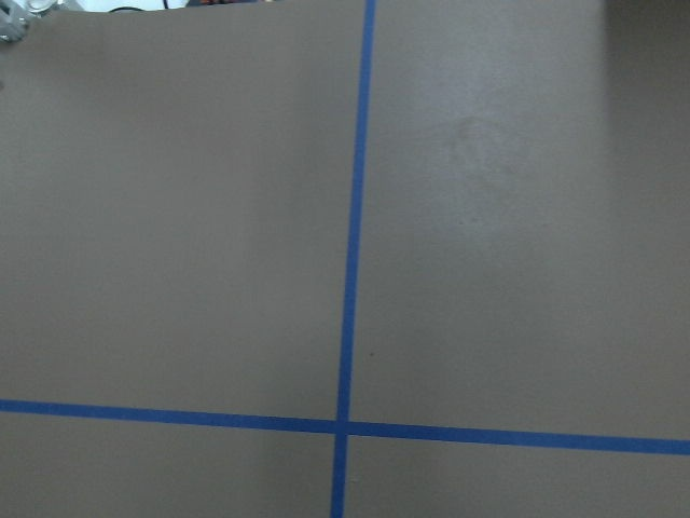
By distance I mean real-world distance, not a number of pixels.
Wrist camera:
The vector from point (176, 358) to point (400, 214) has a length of 22.8 centimetres.
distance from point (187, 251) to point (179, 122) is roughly 13.2 centimetres
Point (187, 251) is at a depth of 44.9 centimetres.
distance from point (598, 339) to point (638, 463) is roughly 9.0 centimetres
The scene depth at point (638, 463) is 35.5 centimetres.
